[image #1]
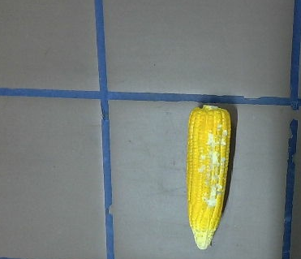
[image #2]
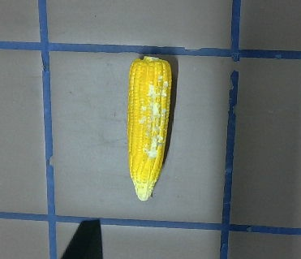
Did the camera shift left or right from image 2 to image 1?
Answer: left
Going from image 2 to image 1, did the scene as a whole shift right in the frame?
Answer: yes
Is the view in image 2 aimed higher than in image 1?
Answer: no
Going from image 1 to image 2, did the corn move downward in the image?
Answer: no
